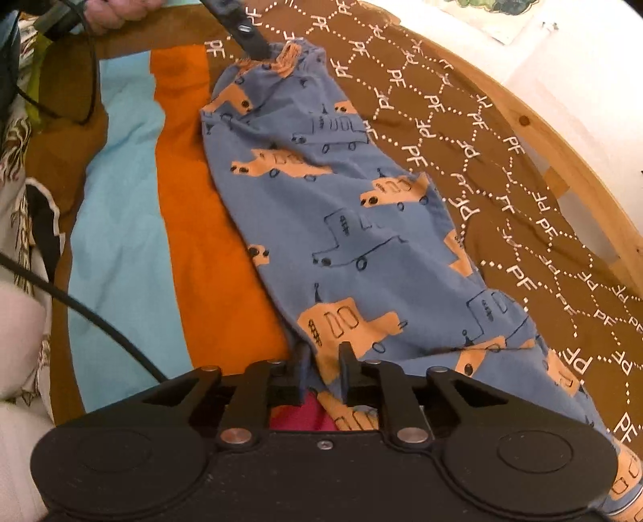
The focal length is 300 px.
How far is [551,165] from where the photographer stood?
0.35 metres

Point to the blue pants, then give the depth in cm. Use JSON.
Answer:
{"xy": [345, 224], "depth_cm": 21.2}

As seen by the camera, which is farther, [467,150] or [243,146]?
[467,150]

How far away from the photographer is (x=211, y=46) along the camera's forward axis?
0.26m

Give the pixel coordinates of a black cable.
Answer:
(98, 321)

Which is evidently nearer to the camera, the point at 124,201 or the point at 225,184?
the point at 124,201

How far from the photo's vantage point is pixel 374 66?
1.160 ft

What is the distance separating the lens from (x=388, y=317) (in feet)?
0.61

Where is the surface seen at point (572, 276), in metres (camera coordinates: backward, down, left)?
(-0.284, 0.003, -0.315)

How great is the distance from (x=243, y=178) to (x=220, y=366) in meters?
0.14

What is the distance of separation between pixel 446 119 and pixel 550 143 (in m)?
0.18

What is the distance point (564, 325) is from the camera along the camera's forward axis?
0.22 meters

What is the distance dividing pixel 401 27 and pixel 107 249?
0.62m

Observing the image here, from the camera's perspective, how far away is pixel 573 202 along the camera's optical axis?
33.8cm

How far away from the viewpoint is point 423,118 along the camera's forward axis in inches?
14.90

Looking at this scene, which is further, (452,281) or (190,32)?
(190,32)

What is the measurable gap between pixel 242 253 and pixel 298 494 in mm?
154

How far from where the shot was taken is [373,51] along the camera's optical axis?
355mm

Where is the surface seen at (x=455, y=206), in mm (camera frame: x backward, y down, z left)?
(-299, -74, -142)
